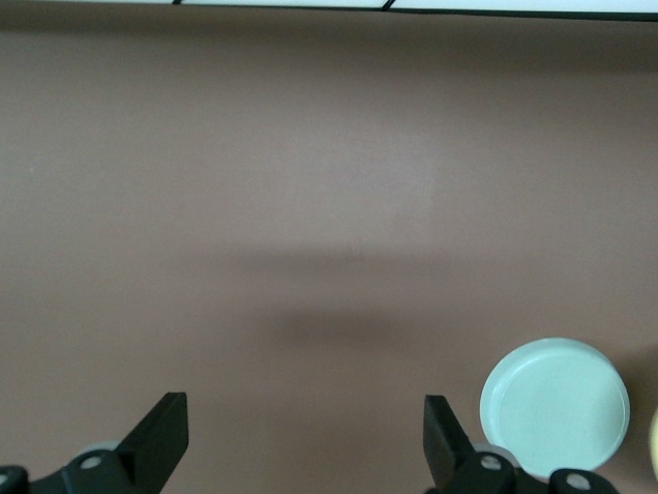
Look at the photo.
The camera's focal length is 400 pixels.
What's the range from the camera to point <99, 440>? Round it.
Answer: roughly 21 inches
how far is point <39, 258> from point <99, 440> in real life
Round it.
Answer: roughly 10 inches
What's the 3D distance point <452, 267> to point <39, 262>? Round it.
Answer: roughly 21 inches
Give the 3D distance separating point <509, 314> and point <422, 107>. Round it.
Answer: roughly 11 inches
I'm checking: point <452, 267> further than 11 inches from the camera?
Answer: yep
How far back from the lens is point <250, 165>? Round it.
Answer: roughly 19 inches
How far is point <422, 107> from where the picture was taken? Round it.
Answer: roughly 18 inches
